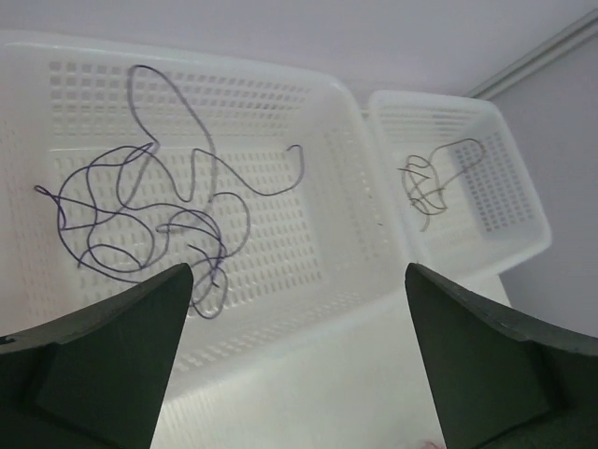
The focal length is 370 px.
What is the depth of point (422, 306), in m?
0.129
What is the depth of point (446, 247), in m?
0.603
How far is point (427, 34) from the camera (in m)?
0.433
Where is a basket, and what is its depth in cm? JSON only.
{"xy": [468, 201], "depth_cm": 67.8}
